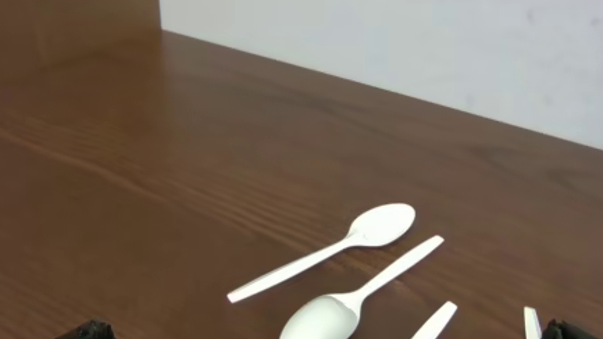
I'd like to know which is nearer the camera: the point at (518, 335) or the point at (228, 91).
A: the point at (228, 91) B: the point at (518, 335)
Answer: B
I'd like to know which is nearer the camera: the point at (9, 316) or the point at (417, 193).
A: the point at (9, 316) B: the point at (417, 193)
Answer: A
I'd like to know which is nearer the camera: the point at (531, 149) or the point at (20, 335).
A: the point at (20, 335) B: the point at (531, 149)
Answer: A
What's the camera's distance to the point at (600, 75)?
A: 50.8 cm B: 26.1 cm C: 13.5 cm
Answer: A
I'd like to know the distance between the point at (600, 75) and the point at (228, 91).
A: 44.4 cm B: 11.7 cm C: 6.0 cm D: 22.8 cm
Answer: A
